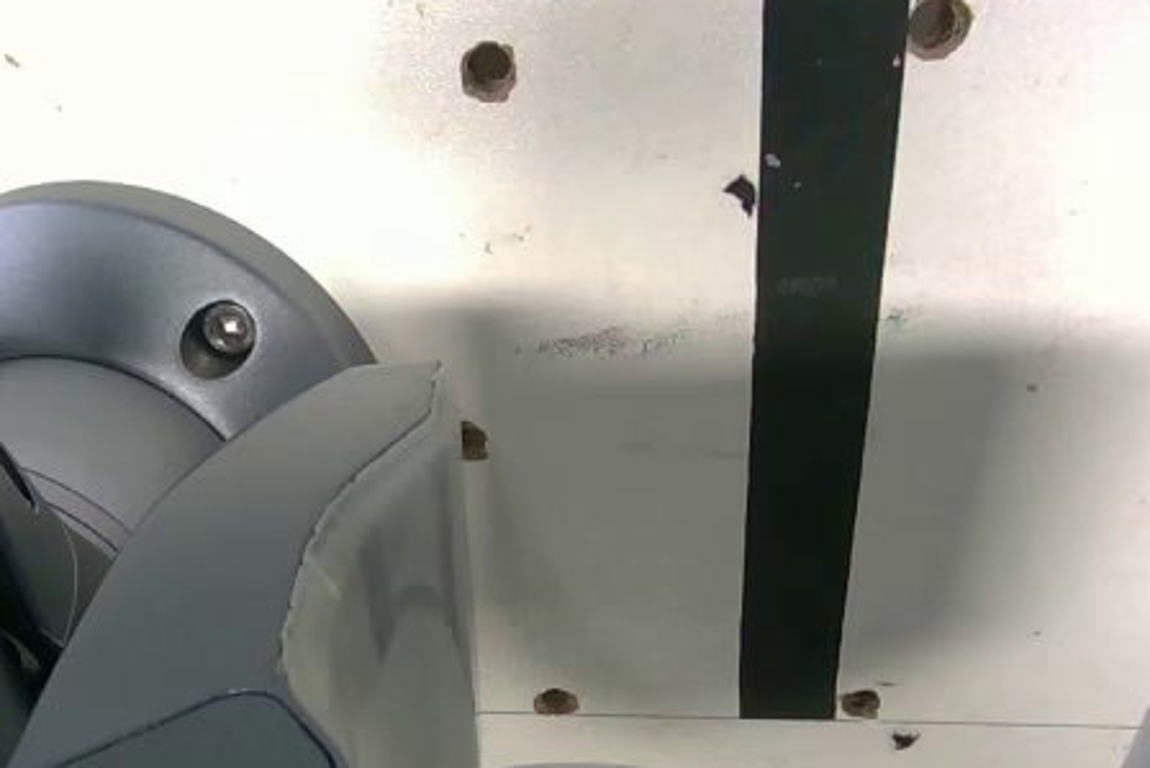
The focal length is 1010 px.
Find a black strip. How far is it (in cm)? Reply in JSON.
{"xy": [838, 14], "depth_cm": 14.1}
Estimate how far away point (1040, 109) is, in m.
0.144
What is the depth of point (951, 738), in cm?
21.4
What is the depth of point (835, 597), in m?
0.197
